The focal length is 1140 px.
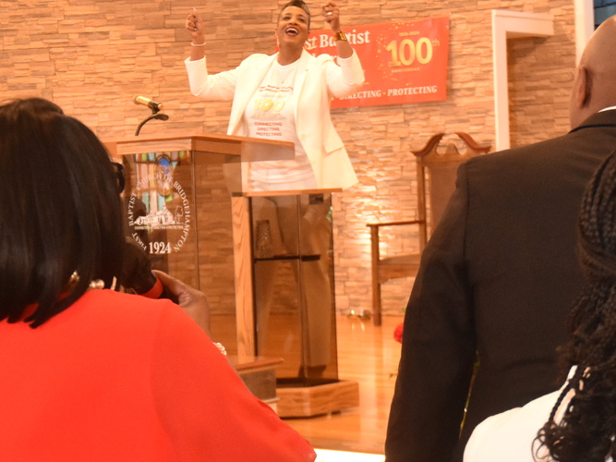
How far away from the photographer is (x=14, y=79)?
10.2 m

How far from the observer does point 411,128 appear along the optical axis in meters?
10.0

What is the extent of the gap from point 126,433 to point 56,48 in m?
9.40

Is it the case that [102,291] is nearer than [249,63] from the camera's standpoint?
Yes

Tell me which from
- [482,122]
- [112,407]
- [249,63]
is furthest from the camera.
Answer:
[482,122]

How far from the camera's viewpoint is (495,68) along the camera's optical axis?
364 inches

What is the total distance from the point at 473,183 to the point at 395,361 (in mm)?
5595

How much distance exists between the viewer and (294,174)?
557 centimetres

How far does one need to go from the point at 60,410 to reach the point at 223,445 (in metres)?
0.20

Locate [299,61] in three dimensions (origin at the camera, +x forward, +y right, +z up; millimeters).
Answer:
(5845, -46, 866)

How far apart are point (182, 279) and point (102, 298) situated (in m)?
3.63

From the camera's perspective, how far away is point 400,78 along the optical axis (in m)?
10.0

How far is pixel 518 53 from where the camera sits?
9968 millimetres

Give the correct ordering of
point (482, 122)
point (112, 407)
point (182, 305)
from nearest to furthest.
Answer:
point (112, 407)
point (182, 305)
point (482, 122)

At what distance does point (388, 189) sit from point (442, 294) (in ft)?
27.2

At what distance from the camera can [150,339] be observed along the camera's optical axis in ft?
4.21

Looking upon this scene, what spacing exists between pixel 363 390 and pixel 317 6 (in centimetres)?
484

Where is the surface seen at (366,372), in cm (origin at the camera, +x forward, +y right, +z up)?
(689, 34, -85)

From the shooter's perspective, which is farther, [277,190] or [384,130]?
[384,130]

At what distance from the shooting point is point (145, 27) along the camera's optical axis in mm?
10251

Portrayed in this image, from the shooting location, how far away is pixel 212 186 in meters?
5.05

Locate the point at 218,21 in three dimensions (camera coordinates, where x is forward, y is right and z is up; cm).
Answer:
(1025, -81, 189)

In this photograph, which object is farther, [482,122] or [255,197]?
[482,122]
